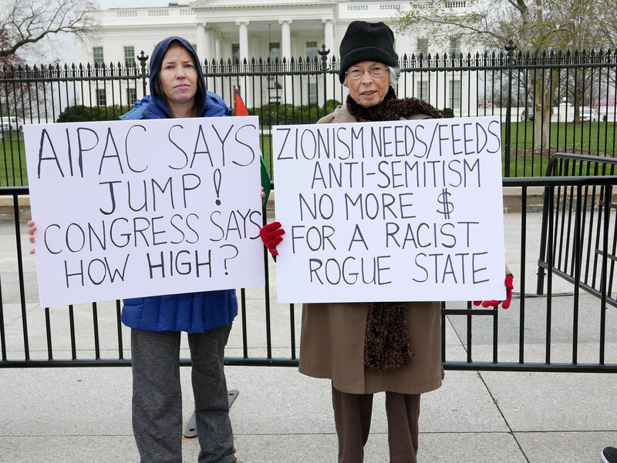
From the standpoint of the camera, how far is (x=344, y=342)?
7.57 ft

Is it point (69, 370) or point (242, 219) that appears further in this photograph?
point (69, 370)

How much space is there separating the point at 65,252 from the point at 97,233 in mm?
152

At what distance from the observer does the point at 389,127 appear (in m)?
2.34

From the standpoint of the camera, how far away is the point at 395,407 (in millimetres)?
2357

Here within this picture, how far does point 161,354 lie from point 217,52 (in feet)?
205

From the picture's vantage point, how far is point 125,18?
6444cm

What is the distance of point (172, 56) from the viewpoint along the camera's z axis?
249 cm

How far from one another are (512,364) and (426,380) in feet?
3.80

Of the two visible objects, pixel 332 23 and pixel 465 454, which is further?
pixel 332 23

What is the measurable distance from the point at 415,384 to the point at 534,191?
331 inches

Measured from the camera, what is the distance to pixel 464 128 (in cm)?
235

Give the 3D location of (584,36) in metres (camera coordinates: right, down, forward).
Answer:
(7.10, -5.01, 15.95)

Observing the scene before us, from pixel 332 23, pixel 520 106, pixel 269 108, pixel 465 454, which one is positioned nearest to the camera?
pixel 465 454

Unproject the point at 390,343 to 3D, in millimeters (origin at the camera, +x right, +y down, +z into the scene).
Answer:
(300, 411, 2270)

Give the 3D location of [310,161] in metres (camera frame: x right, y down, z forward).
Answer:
(0.01, -0.27, 2.41)

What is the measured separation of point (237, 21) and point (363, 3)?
14.7 m

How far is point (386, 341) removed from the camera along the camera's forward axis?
2.28 m

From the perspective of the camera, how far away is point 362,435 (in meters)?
2.48

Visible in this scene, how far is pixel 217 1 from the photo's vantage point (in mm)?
57281

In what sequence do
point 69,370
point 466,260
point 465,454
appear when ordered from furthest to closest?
point 69,370
point 465,454
point 466,260

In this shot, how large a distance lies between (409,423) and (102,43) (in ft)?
227

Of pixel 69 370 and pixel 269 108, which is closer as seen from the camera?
pixel 69 370
